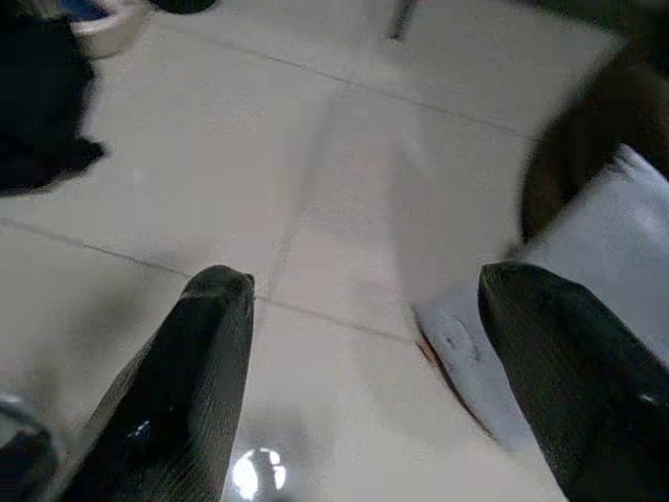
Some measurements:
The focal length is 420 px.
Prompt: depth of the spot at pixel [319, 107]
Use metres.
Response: About 0.894 metres

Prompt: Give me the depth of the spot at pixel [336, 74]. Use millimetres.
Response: About 945 millimetres

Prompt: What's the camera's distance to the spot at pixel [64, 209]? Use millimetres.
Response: About 787 millimetres

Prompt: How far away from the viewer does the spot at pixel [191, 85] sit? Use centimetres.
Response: About 87.3 centimetres

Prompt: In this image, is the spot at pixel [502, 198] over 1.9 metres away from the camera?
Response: No

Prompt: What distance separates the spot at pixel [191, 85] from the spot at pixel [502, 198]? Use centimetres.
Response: About 67.2 centimetres

